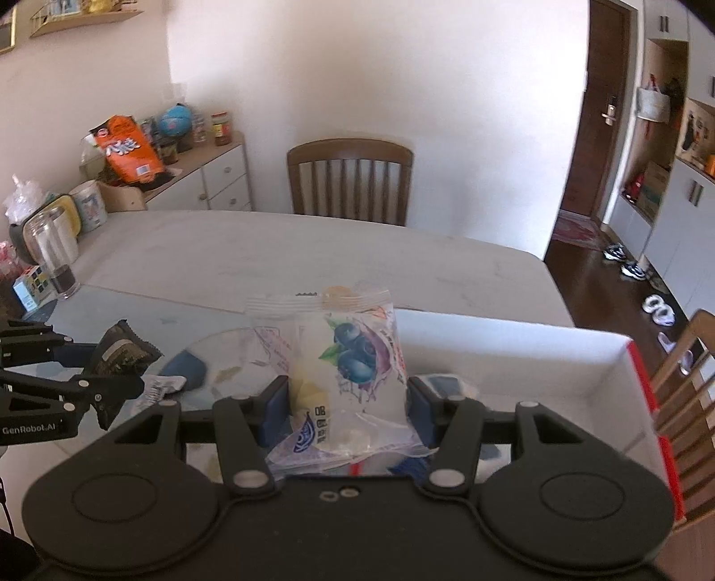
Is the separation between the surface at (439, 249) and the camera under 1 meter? yes
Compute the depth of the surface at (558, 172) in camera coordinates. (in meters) 1.00 meters or so.
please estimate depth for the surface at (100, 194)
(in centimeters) 71 centimeters.
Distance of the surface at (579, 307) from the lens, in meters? Looks like 1.60 meters.
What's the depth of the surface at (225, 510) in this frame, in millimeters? The surface at (225, 510) sits about 45 millimeters away.
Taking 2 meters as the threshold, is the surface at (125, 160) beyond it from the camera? no
